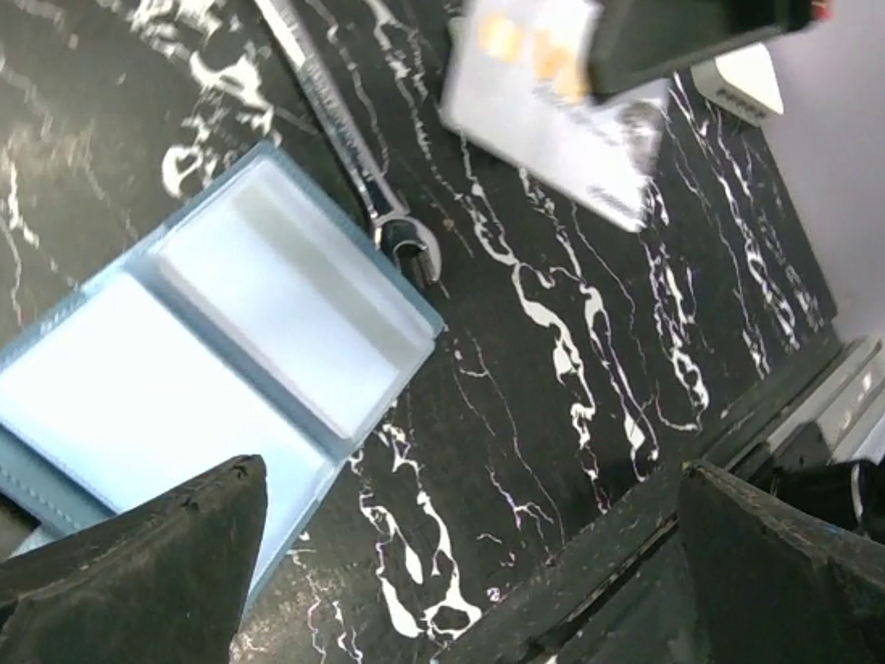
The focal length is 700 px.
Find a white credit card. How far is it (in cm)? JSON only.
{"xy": [519, 105], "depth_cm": 18.2}
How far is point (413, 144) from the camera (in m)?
0.333
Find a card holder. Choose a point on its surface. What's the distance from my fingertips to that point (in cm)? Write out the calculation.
Where the fingertips would meet: at (469, 476), depth ~ 14.9 cm
Card holder: at (239, 345), depth ~ 23.2 cm
Ahead = object depth - fingertip depth = 23.2 - 14.9 = 8.3 cm
Right of the fingertips ~ -7.8 cm
Down from the fingertips ~ -3.4 cm
Total distance = sqrt(ahead**2 + right**2 + down**2) = sqrt(8.3**2 + (-7.8)**2 + (-3.4)**2) = 11.9 cm
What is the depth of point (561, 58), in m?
0.190
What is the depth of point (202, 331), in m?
0.229
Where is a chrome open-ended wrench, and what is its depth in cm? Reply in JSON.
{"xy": [405, 240], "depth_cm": 30.8}
